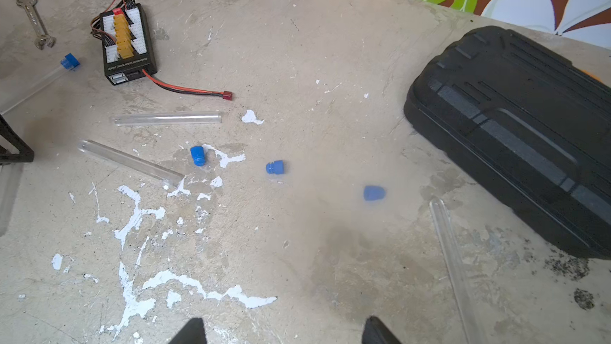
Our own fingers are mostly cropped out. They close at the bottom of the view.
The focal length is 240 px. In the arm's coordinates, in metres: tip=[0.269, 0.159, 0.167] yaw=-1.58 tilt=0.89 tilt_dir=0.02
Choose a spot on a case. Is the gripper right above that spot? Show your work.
Case: pixel (517, 132)
Where the gripper would land: (288, 320)
Offset right in the image ≈ 0.221 m
Offset up in the image ≈ 0.155 m
Image right, in the arm's axes = (cos(yaw), sin(yaw)) = (cos(-1.58), sin(-1.58)) = (-0.009, -1.000)
Image up, in the arm's axes = (-sin(yaw), cos(yaw)) = (1.000, -0.009)
Move = offset right × image right + offset up × image up = 0.221 × (-0.009, -1.000) + 0.155 × (1.000, -0.009) = (0.153, -0.222) m
New position = tip + move = (0.269, 0.159) + (0.153, -0.222) = (0.422, -0.063) m
Length of the move = √(0.153² + (-0.222)²) = 0.270 m
Lined up (within 0.02 m)? 0.270 ≥ 0.02, so no
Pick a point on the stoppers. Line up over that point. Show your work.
Stoppers: pixel (197, 155)
Where the gripper would land: (288, 320)
Offset right in the image ≈ -0.112 m
Offset up in the image ≈ 0.169 m
Image right, in the arm's axes = (cos(yaw), sin(yaw)) = (cos(-1.58), sin(-1.58)) = (-0.009, -1.000)
Image up, in the arm's axes = (-sin(yaw), cos(yaw)) = (1.000, -0.009)
Move = offset right × image right + offset up × image up = -0.112 × (-0.009, -1.000) + 0.169 × (1.000, -0.009) = (0.170, 0.110) m
New position = tip + move = (0.269, 0.159) + (0.170, 0.110) = (0.439, 0.269) m
Length of the move = √(0.170² + 0.110²) = 0.202 m
Lined up before moving (within 0.02 m)? 0.202 ≥ 0.02, so no
